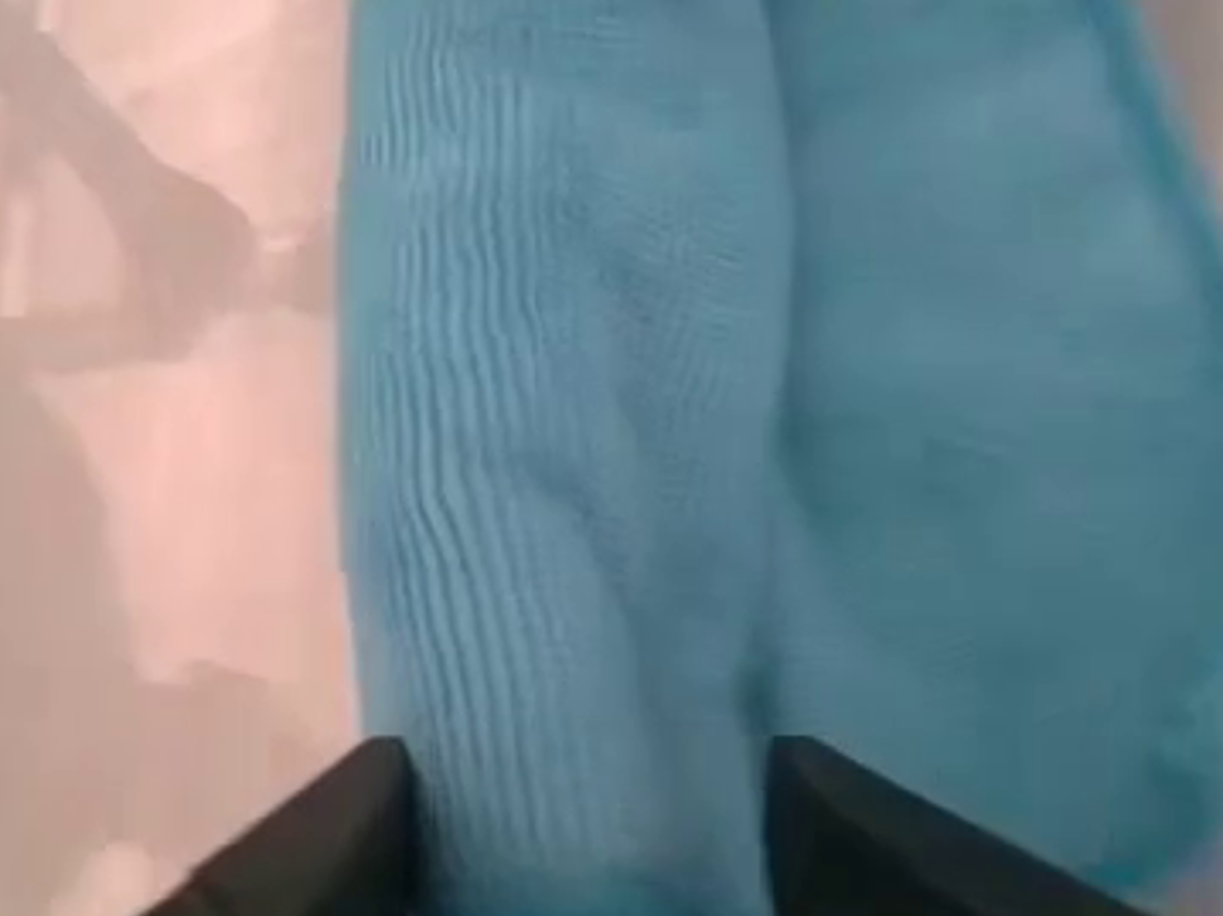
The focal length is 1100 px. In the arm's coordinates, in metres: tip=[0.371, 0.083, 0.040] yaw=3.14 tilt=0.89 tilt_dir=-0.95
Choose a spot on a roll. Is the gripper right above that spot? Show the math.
Roll: at (574, 485)
Where the gripper would land: (601, 776)
Offset right in the image: about 0.001 m
Offset up in the image: about 0.029 m
Image right, in the arm's axes = (cos(yaw), sin(yaw)) = (cos(3.14), sin(3.14)) = (-1.000, 0.002)
Image up, in the arm's axes = (-sin(yaw), cos(yaw)) = (-0.002, -1.000)
Move = offset right * image right + offset up * image up = 0.001 * (-1.000, 0.002) + 0.029 * (-0.002, -1.000) = (-0.001, -0.029) m
Target = tip + move = (0.371, 0.083) + (-0.001, -0.029) = (0.370, 0.054) m
Distance to move = sqrt((-0.001)^2 + (-0.029)^2) = 0.029 m
Lined up (within 0.02 m)? 0.029 >= 0.02, so no
